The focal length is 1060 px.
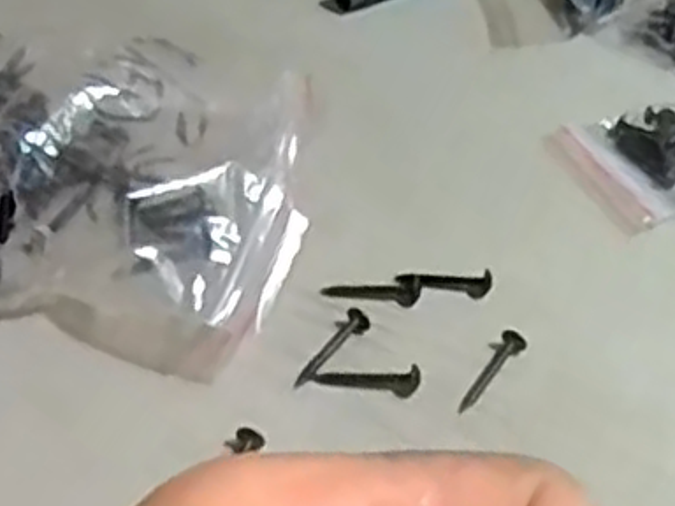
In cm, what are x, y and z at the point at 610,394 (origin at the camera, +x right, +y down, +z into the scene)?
(8.1, 4.2, 30.9)

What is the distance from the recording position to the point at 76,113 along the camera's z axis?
309mm

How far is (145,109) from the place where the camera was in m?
0.317

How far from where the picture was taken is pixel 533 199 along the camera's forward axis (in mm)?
366

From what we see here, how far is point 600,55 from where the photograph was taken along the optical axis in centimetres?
44.2

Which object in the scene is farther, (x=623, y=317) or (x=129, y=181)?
(x=623, y=317)

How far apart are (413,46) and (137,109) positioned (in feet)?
0.503

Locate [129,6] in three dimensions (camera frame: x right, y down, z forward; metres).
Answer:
(-0.082, -0.098, 0.425)

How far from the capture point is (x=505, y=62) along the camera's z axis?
43.5 cm

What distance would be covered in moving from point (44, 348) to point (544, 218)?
16.7 cm

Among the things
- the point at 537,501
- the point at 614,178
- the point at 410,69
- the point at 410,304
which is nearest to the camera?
the point at 537,501

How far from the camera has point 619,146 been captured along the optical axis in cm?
39.0

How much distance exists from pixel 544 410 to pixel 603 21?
21.3cm

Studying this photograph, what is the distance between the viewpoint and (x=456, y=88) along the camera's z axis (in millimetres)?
413

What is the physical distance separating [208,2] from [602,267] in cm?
20.1

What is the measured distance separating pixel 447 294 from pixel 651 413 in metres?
0.072

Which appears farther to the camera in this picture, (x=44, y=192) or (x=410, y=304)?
(x=410, y=304)

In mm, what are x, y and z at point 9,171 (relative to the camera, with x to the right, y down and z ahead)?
(-90, -23, 300)

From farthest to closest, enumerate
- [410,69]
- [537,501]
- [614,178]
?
[410,69]
[614,178]
[537,501]

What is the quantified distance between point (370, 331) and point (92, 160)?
0.094 m

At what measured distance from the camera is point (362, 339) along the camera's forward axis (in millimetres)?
317

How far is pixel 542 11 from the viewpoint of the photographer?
0.464 meters
